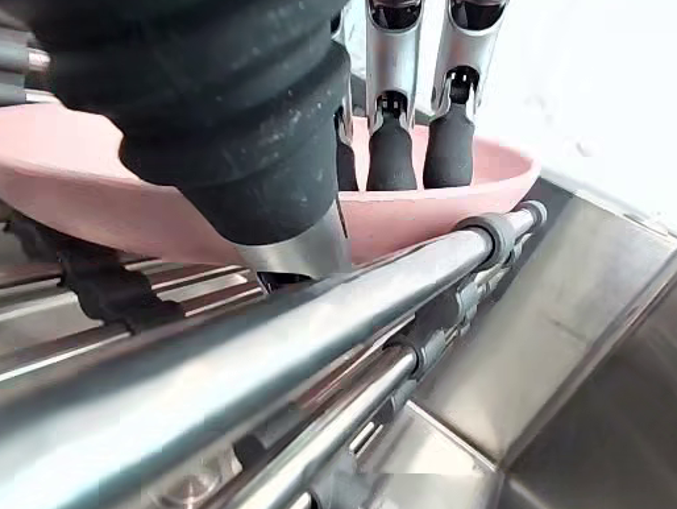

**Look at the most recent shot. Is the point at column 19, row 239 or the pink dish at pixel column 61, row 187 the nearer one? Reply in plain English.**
Pretty sure it's the pink dish at pixel column 61, row 187.

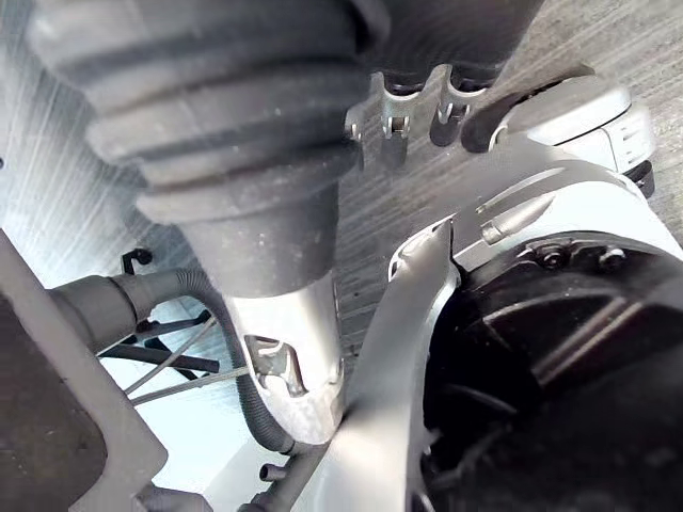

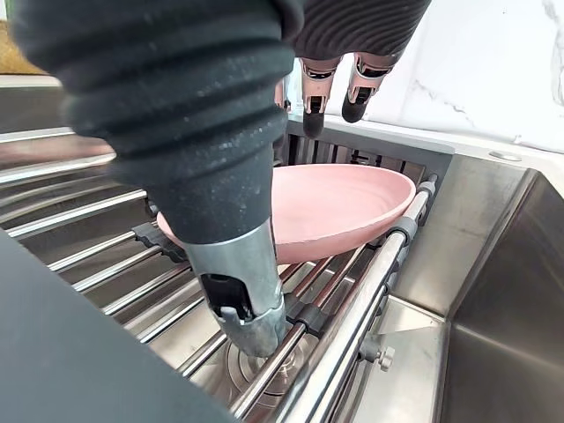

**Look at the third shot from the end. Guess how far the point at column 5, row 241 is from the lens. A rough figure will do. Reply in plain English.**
It's roughly 14 centimeters from the lens.

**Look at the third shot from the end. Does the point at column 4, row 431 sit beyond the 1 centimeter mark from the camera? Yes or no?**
Yes.

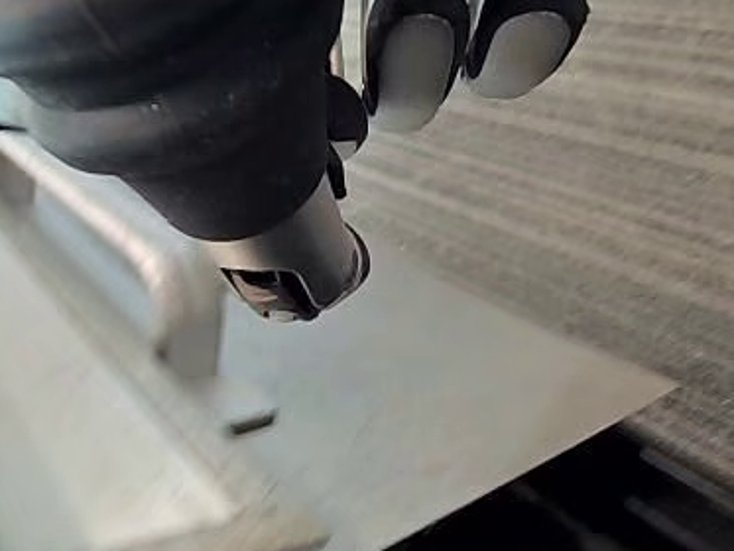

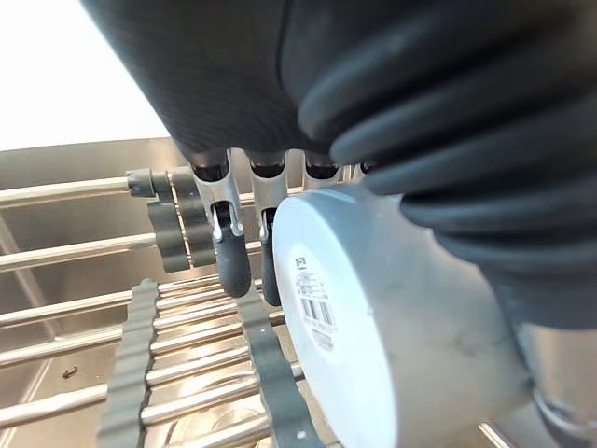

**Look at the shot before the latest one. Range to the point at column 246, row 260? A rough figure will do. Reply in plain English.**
Approximately 7 centimeters.

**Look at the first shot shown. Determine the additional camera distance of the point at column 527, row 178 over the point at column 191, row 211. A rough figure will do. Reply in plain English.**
That's about 3 centimeters.

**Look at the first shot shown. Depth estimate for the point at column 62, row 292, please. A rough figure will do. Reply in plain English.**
14 centimeters.

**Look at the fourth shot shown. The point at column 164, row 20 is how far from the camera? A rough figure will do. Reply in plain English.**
5 centimeters.

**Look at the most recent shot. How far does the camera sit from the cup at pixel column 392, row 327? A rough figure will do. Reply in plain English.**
Looks like 5 centimeters.

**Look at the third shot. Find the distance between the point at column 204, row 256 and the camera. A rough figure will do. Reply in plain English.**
Maybe 7 centimeters.

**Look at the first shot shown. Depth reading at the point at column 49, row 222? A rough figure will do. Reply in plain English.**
The depth is 10 centimeters.

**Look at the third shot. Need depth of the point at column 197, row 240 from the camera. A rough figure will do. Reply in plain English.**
6 centimeters or so.

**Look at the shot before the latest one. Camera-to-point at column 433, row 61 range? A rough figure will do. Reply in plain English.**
Approximately 11 centimeters.

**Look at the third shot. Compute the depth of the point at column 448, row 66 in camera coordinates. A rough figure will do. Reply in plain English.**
Approximately 36 centimeters.

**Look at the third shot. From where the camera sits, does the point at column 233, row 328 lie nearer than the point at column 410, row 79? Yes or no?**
Yes.

